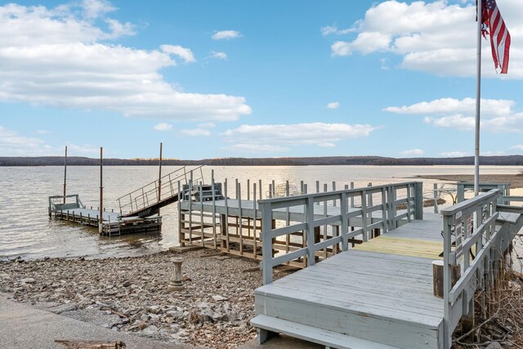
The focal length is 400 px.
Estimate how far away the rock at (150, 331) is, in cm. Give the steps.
Opposite edges: (142, 330), (158, 330)
Physical size ≈ 25.5 cm
Size in pixels = 158 − 142 = 16 px
Distance from the camera = focal length × physical size / size in pixels = 400 × 25.5 / 16 = 637.5 cm
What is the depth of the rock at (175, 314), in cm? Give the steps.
Opposite edges: (165, 314), (183, 315)
Physical size ≈ 31.5 cm
Size in pixels = √((183 − 165)² + (315 − 314)²) = 18 px
Distance from the camera = focal length × physical size / size in pixels = 400 × 31.5 / 18 = 700.0 cm
